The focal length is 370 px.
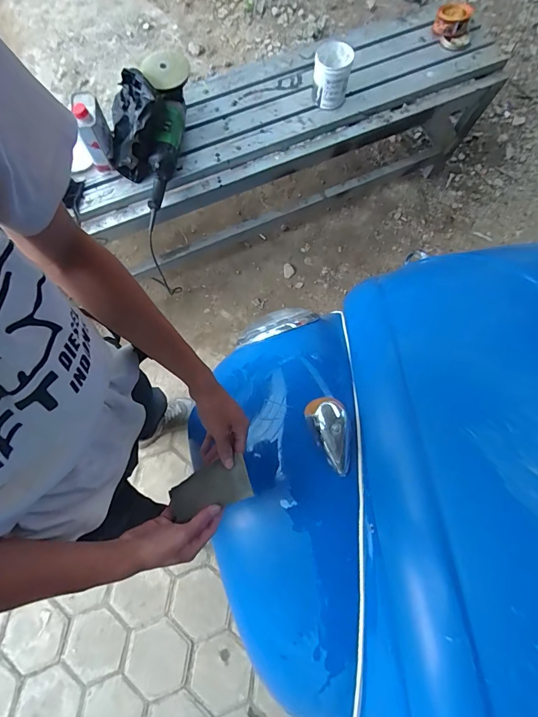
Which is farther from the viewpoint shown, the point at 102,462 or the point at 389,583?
the point at 389,583

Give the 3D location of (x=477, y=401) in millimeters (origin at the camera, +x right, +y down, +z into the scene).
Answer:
(358, 71, 666)

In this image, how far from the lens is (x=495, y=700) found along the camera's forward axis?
482 millimetres

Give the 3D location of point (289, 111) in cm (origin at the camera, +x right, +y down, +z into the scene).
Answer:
(6.2, -77.9, 114.9)

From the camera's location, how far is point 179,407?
135.3cm

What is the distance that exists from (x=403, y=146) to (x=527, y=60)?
2.288 ft

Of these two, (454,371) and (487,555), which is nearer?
(487,555)

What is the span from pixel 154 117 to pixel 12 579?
1098mm

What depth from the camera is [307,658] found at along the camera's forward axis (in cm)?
66.8

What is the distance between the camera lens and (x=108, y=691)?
1187mm

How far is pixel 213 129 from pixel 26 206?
1047mm

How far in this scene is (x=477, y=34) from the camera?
118.2 cm

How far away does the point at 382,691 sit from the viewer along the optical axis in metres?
0.589

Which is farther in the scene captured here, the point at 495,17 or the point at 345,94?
the point at 495,17

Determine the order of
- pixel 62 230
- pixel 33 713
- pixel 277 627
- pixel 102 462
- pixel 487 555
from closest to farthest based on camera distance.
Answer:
pixel 62 230
pixel 102 462
pixel 487 555
pixel 277 627
pixel 33 713

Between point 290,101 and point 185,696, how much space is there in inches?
74.52

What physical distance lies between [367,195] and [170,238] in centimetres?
86.3

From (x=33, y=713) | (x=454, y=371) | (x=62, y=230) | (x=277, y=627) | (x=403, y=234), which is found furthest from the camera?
(x=403, y=234)

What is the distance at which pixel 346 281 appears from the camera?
1588mm

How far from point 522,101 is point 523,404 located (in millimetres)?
1813

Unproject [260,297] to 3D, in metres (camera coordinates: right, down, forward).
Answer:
(-0.042, -0.265, 1.581)

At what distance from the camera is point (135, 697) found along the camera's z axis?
1.186m

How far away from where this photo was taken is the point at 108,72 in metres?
1.748
